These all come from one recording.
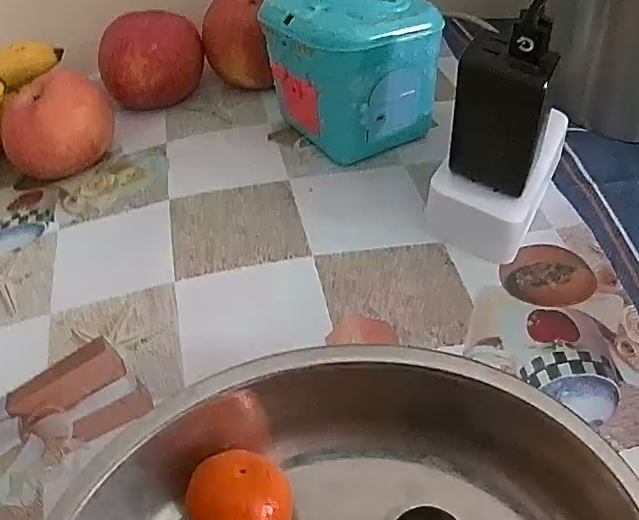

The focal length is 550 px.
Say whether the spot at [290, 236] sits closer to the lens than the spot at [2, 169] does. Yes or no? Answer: yes
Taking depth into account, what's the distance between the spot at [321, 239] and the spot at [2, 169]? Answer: 24.6 centimetres
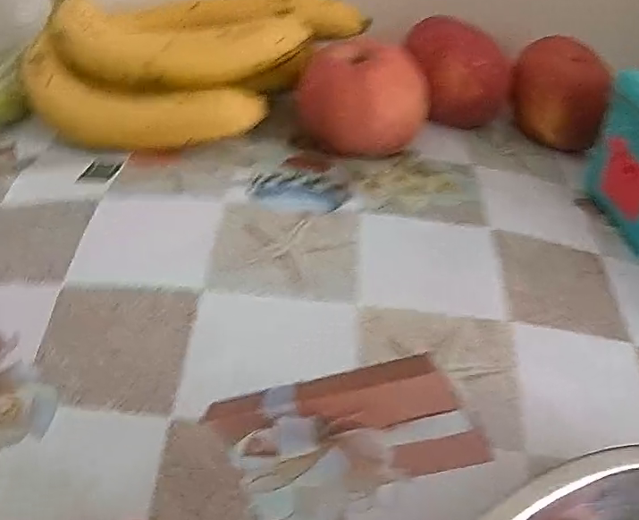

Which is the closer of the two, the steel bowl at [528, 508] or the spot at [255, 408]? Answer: the steel bowl at [528, 508]
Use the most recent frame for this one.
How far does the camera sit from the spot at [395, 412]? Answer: 19.4 centimetres
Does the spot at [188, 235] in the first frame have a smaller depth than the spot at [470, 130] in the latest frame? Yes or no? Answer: yes
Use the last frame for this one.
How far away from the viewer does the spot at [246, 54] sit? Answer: 29.5 centimetres
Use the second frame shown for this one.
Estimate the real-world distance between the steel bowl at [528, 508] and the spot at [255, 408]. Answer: 10.2 centimetres
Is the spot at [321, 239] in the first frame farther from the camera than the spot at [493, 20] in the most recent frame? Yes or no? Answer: no
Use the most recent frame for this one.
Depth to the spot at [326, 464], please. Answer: 17.8 centimetres
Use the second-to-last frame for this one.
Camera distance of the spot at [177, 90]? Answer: 35.9 centimetres
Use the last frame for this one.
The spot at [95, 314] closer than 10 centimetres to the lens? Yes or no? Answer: no
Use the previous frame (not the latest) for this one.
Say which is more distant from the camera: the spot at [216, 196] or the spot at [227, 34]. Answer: the spot at [227, 34]
